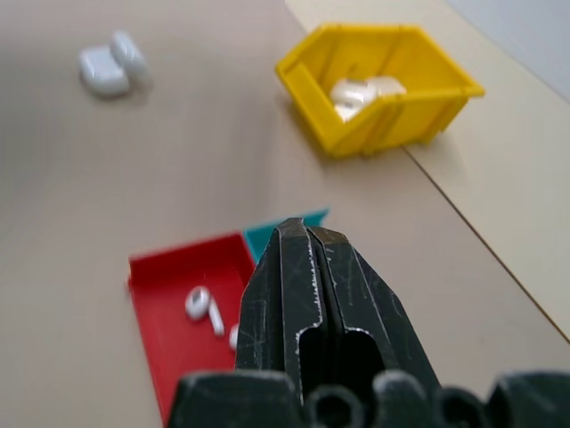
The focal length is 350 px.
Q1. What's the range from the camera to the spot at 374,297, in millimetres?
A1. 64 mm.

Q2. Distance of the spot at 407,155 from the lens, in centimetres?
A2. 38.8 cm.

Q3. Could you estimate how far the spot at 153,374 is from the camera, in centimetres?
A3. 19.7 cm.

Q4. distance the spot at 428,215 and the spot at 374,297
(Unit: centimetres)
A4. 30.4 cm.

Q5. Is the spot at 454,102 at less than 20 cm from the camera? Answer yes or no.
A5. No.

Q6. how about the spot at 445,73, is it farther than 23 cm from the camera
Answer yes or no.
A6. Yes.

